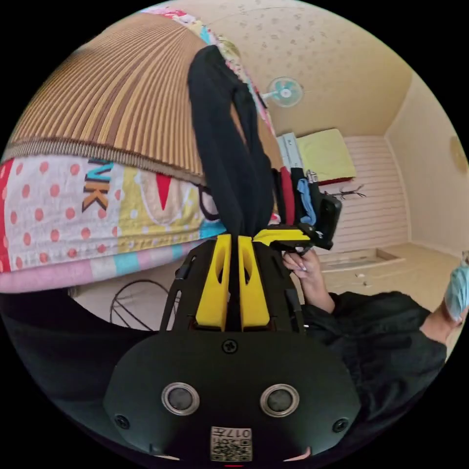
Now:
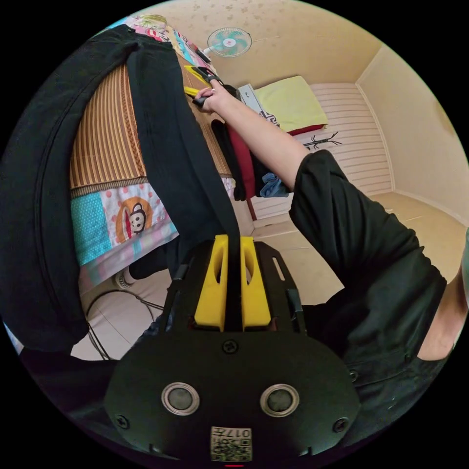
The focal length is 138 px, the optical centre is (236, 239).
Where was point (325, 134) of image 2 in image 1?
[352, 186]
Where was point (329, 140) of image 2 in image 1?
[354, 192]
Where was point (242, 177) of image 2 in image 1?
[285, 218]
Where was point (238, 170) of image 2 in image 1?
[284, 212]
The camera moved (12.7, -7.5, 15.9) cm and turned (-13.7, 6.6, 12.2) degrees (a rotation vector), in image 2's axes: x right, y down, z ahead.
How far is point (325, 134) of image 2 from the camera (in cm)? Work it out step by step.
Match in image 1: (352, 186)
Lens distortion: too large to triangulate
Depth by eye ≈ 151.5 cm
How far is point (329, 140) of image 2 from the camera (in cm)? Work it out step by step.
Match in image 1: (354, 192)
Lens distortion: too large to triangulate
Depth by eye ≈ 154.1 cm
